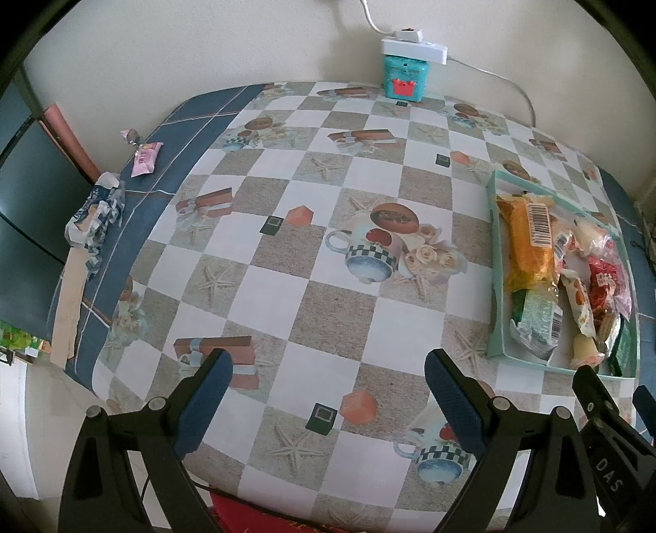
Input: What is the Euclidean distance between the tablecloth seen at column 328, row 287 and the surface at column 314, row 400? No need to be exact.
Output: around 10 centimeters
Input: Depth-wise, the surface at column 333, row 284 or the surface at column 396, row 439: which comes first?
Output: the surface at column 396, row 439
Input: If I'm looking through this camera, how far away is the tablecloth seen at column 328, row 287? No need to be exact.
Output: around 24 centimeters
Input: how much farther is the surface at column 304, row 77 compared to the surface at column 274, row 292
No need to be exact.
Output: around 19 centimeters
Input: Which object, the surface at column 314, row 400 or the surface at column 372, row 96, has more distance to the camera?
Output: the surface at column 372, row 96
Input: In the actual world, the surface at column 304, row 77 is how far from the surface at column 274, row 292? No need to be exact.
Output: around 51 centimeters
